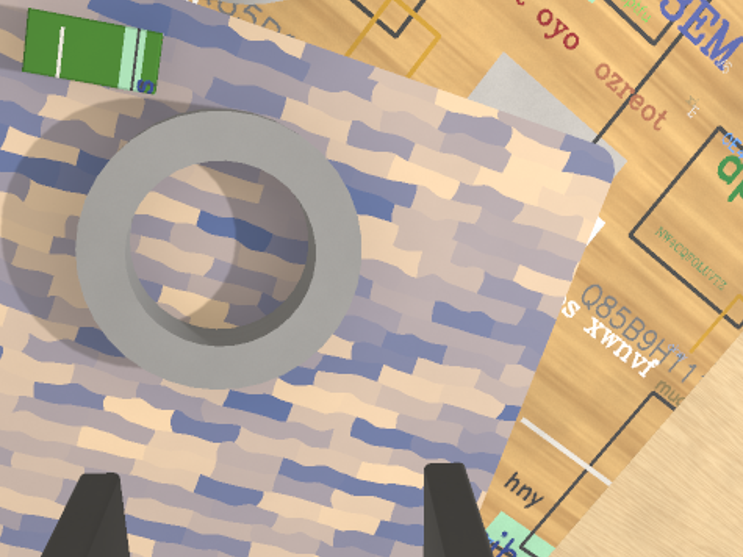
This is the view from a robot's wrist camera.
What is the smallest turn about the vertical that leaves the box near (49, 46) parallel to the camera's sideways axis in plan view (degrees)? Roughly 11°
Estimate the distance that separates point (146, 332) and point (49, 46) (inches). Roughly 5 inches
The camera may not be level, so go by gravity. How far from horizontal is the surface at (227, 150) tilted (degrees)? Roughly 0°
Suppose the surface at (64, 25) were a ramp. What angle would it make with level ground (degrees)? Roughly 1°
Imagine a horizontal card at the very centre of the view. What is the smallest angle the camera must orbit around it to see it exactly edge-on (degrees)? Roughly 72°
